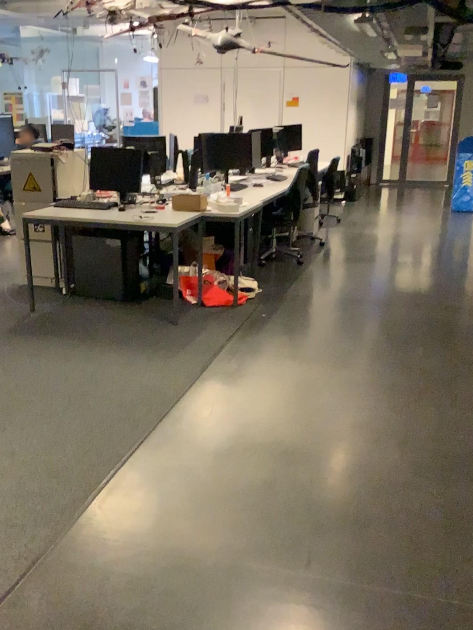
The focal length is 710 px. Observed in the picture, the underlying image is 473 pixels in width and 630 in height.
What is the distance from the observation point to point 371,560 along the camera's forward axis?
95.6 inches

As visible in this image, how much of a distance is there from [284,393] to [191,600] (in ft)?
5.89

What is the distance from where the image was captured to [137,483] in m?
2.89

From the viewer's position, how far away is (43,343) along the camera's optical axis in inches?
181

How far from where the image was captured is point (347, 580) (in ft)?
7.61

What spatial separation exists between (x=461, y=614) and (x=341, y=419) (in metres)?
1.45

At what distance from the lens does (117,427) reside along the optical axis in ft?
11.2

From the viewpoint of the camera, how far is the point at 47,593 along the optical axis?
2209mm

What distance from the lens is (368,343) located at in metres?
4.73

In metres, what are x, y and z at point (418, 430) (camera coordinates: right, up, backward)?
(0.88, -0.56, -3.45)

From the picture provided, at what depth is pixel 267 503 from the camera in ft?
9.12

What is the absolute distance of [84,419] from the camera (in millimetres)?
3467

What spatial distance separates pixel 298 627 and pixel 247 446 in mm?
1210

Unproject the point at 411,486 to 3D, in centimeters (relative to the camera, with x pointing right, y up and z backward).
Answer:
(72, -71, -291)

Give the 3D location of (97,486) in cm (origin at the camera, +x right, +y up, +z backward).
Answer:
(-57, -70, -286)
